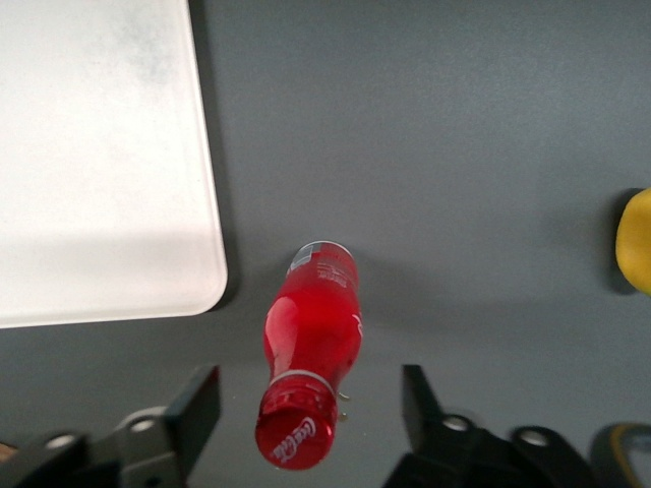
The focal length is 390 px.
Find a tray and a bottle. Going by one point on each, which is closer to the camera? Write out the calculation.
Tray: at (102, 163), depth ~ 29.0 cm
Bottle: at (310, 351), depth ~ 16.0 cm
Compare the depths: 16.0 < 29.0
Answer: bottle
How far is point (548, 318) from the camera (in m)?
0.315
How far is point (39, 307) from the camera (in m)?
0.317
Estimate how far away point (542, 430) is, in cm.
9.4
